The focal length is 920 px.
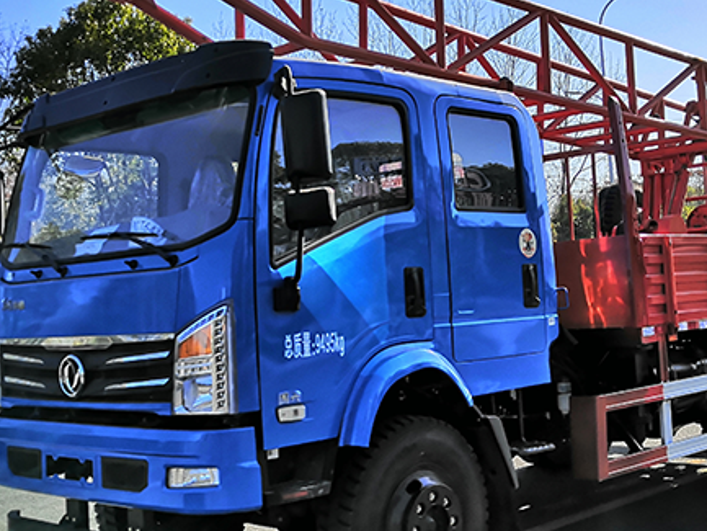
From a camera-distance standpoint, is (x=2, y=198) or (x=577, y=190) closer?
(x=2, y=198)

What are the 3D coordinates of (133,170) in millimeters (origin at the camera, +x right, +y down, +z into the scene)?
(-1024, -441, 4260)

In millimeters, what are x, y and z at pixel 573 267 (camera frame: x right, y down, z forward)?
(1430, 10, 5922)

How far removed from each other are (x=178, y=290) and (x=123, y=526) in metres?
1.32

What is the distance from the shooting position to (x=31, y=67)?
17307 millimetres

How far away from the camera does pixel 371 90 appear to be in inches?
175

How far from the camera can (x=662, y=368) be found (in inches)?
234

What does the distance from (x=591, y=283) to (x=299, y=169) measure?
9.20ft

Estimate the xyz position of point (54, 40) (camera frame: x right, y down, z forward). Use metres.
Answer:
(-5.48, -4.14, 16.82)

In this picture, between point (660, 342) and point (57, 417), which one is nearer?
point (57, 417)

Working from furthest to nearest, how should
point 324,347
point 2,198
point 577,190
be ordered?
point 577,190, point 2,198, point 324,347

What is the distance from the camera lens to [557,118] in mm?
7308

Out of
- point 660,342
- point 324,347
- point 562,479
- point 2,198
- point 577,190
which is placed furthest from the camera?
point 577,190

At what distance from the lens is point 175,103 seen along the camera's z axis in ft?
13.7

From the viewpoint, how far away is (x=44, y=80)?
17.0 metres

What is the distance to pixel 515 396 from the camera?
17.0 ft

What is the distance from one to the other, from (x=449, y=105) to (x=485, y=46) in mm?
1693

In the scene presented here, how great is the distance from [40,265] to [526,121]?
2.79 metres

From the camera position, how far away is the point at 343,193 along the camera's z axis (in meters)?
4.24

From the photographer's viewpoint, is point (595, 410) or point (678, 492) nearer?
point (595, 410)

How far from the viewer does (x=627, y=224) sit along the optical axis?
564 cm

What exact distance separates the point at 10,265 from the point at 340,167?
5.68 ft

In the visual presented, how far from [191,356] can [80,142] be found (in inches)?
59.3
